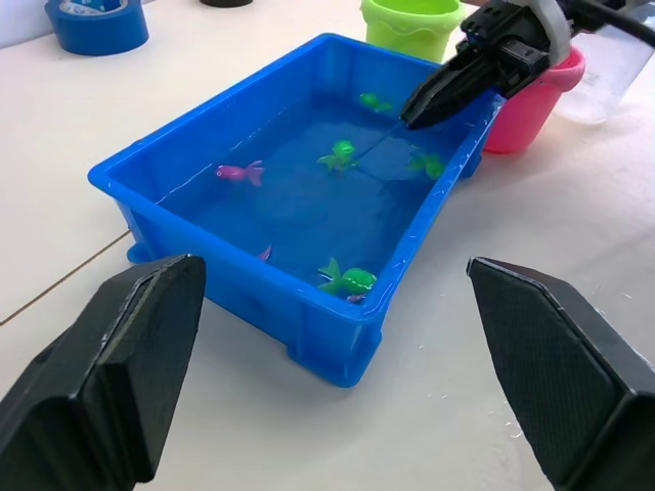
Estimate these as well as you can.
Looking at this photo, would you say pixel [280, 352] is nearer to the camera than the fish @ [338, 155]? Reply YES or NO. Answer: YES.
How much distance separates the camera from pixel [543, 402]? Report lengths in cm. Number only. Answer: 7
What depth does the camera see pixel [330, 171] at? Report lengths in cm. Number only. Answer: 35
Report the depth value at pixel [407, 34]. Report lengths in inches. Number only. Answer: 17
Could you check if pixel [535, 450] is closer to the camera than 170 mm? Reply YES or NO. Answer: YES.
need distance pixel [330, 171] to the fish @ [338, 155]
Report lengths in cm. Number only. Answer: 2
